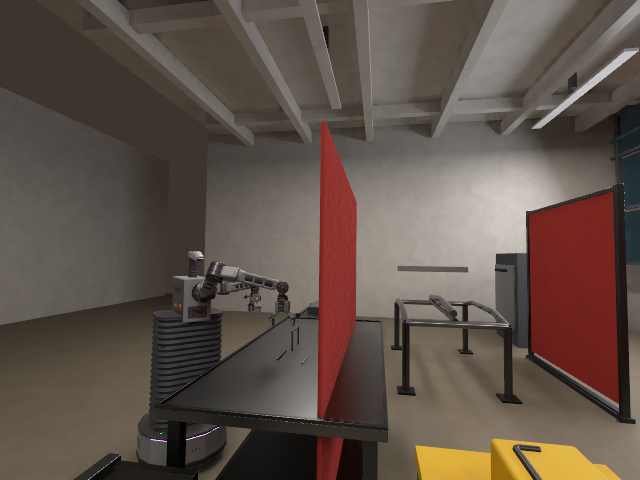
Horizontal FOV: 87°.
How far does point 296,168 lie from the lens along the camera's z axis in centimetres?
844.8

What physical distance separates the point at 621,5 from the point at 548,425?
15.084 ft

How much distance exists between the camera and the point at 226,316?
777.7 centimetres

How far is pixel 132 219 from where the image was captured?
1009.7 centimetres

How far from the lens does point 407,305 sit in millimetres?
7841

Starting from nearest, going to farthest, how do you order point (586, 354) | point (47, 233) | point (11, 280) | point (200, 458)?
point (200, 458) < point (586, 354) < point (11, 280) < point (47, 233)

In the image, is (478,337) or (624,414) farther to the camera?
(478,337)

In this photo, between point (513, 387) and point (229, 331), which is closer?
point (513, 387)

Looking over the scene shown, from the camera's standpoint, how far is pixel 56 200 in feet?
25.287

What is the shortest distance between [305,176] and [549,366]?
613.3 centimetres

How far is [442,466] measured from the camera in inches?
34.13

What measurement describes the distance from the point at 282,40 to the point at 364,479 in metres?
5.362

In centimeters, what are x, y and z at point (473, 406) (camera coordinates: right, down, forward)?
(146.2, 158.6, 323.1)

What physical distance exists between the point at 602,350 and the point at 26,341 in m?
7.687

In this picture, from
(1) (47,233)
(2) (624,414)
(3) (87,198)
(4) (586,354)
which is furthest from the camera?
(3) (87,198)

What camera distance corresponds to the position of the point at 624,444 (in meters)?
2.599

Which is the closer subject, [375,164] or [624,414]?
[624,414]

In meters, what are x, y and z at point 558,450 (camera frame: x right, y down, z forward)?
(0.516, 0.455, 0.733)

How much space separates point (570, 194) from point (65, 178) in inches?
449.64

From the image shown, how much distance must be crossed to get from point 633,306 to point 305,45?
7.864 m

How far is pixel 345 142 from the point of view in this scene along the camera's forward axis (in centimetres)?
827.1

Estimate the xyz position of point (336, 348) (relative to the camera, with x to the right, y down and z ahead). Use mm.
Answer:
(80, 523, 1635)

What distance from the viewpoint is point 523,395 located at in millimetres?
3505
